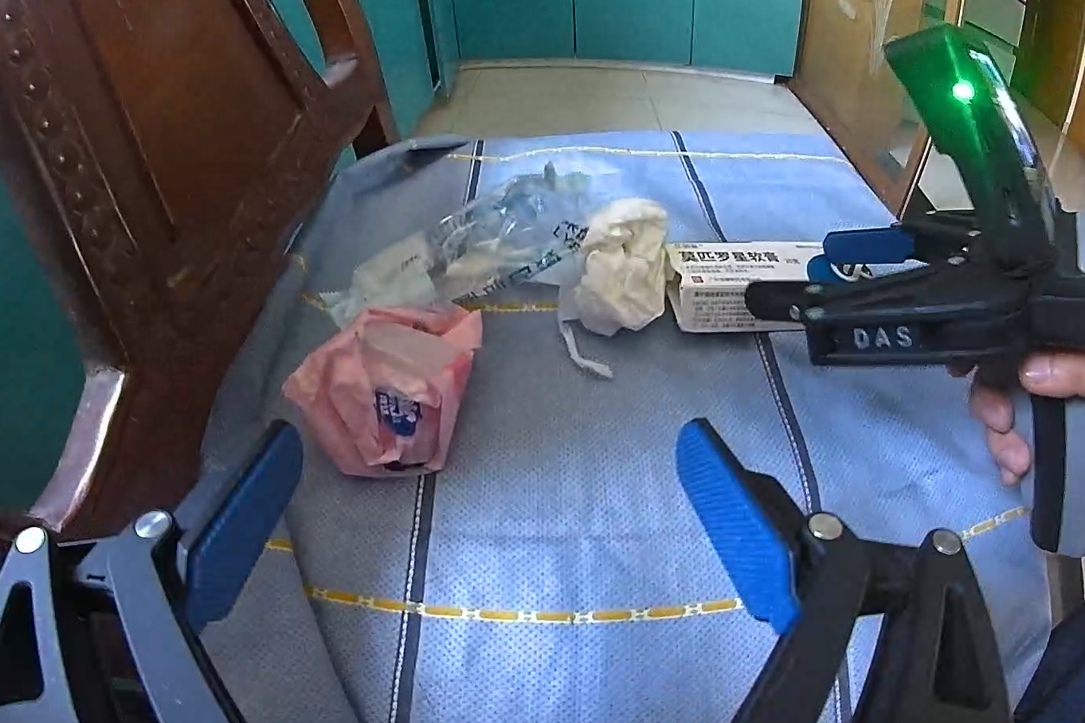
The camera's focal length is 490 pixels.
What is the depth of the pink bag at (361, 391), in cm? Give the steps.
Real size ≈ 6.9 cm
Endpoints: (284, 394), (464, 389)
Size in the image = sqrt((464 - 284)^2 + (394 - 389)^2) = 180 px
Depth = focal length * real size / size in the image = 490 * 6.9 / 180 = 18.8 cm
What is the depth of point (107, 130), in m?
0.12
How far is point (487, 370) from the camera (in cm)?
23.1
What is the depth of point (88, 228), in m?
0.11
